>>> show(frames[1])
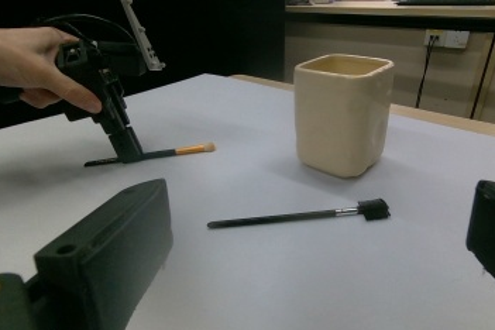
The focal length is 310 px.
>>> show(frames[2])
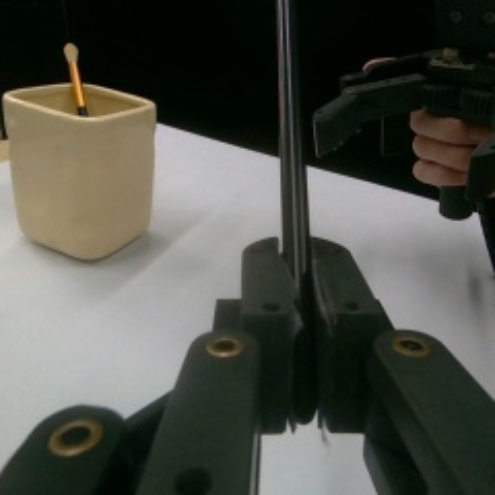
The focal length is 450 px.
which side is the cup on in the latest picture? Left
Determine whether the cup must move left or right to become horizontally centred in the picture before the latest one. Left
